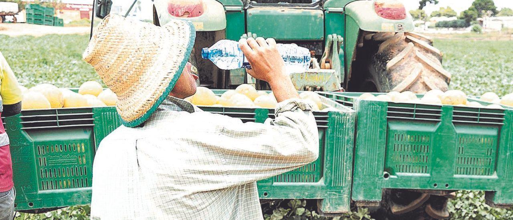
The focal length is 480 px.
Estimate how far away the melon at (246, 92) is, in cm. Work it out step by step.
Edges: (238, 85), (258, 96)
Real size ≈ 15.9 cm
Apparent size = √((258 − 238)² + (96 − 85)²) = 23 px
Distance = focal length × real size ÷ apparent size = 480 × 15.9 ÷ 23 = 331.8 cm
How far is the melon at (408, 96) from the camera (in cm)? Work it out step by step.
Edges: (401, 95), (416, 95)
Real size ≈ 10.6 cm
Apparent size = 416 − 401 = 15 px
Distance = focal length × real size ÷ apparent size = 480 × 10.6 ÷ 15 = 339.2 cm
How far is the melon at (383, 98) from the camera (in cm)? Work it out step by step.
Edges: (375, 97), (390, 98)
Real size ≈ 10.5 cm
Apparent size = √((390 − 375)² + (98 − 97)²) = 15 px
Distance = focal length × real size ÷ apparent size = 480 × 10.5 ÷ 15 = 336.0 cm
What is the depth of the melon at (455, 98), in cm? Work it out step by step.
Edges: (440, 98), (466, 98)
Real size ≈ 17.7 cm
Apparent size = 466 − 440 = 26 px
Distance = focal length × real size ÷ apparent size = 480 × 17.7 ÷ 26 = 326.8 cm
